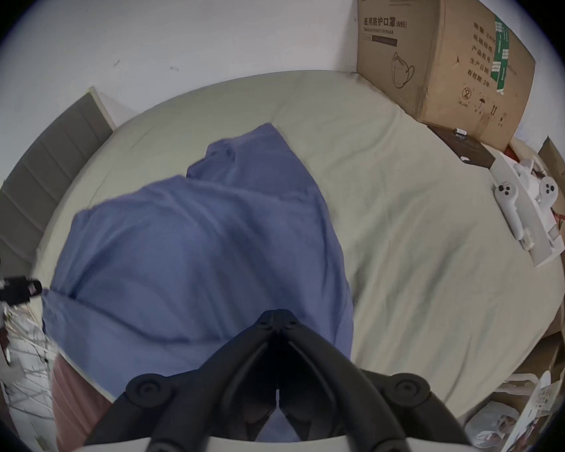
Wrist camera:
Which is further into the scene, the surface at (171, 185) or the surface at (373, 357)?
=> surface at (171, 185)
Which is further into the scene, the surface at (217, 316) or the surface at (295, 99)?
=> surface at (295, 99)
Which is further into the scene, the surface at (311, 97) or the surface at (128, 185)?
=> surface at (311, 97)
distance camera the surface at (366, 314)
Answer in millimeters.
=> 162
